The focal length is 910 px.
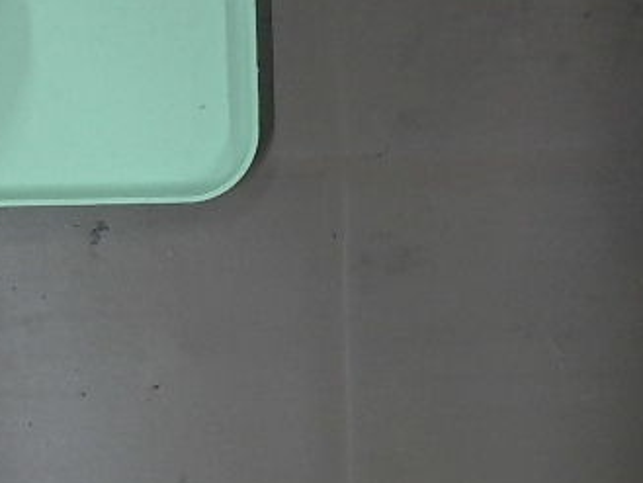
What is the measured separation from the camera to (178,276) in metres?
0.446

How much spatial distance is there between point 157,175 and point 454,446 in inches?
7.97

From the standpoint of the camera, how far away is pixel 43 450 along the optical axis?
0.450 m

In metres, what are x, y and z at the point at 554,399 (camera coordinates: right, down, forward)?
(0.119, 0.081, 0.461)

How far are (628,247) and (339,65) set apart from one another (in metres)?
0.169

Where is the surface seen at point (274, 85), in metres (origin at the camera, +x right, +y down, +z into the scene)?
(-0.022, -0.074, 0.439)

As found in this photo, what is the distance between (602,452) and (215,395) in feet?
0.663

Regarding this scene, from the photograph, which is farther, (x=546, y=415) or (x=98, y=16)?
(x=546, y=415)

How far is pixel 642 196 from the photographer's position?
454 millimetres

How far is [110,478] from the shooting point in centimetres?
45.3

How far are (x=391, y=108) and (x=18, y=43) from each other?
178 millimetres

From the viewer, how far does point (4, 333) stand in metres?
0.444

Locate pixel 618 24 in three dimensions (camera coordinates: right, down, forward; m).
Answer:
(0.141, -0.102, 0.445)

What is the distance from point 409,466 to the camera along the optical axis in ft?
1.512

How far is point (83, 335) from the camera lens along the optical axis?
0.446m

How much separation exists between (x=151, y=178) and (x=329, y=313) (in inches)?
4.28

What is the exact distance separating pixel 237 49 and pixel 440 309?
6.28 inches

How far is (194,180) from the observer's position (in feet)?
1.443

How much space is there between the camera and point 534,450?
46.3cm
